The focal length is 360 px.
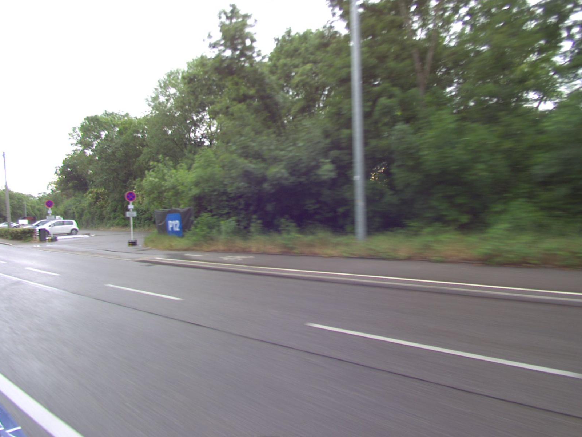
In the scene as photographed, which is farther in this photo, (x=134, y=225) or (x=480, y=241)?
(x=134, y=225)

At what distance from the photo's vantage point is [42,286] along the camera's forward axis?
8806 millimetres

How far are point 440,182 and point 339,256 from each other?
399 centimetres

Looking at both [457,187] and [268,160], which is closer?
[457,187]

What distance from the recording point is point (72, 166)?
7097 centimetres

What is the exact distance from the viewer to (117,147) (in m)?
48.1

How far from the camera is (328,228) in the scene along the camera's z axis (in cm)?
1555

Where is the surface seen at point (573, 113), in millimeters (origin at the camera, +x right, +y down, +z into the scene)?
(7016, -2547, 9410)

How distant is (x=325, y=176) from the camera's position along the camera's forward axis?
13.7 metres

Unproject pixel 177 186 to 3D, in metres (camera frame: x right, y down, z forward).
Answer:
(-6.67, -1.80, 20.93)

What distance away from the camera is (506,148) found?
1120cm

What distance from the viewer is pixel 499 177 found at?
11770 millimetres

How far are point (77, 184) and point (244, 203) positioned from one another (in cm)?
7053

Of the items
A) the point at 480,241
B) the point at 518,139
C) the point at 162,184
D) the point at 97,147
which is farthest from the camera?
the point at 97,147

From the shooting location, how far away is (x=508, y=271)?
28.2 ft

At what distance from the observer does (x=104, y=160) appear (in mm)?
48594

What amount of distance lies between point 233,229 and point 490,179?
372 inches

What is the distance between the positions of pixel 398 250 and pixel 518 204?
13.2ft

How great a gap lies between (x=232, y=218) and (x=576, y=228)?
12748mm

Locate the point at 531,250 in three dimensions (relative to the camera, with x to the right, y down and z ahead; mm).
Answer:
(5581, 712, 8753)

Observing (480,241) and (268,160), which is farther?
(268,160)

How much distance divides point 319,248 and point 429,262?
369 cm

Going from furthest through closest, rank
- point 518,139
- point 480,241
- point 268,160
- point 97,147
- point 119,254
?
point 97,147 → point 119,254 → point 268,160 → point 518,139 → point 480,241
